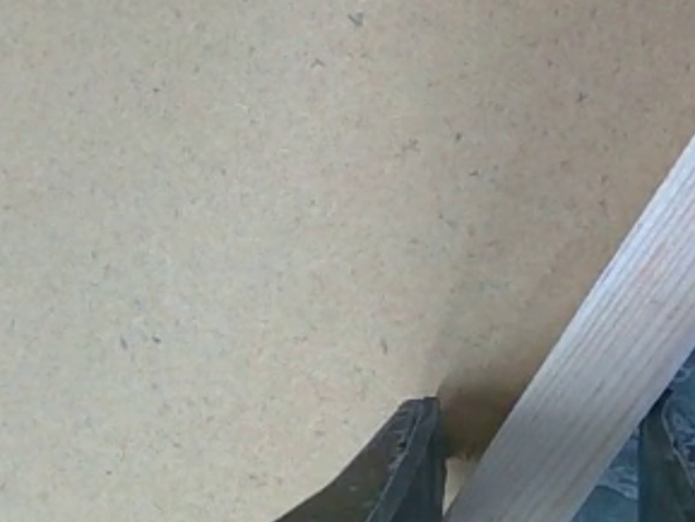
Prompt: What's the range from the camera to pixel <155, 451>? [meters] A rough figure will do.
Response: Roughly 0.17 m.

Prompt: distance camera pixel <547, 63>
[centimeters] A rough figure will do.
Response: Roughly 14 cm.

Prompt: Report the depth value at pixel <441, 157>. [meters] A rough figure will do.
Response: Roughly 0.15 m.

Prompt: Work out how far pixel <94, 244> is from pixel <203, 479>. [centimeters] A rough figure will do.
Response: Roughly 4 cm.

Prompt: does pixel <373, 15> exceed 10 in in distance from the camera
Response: No.

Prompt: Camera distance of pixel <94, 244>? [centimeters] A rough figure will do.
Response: Roughly 17 cm.

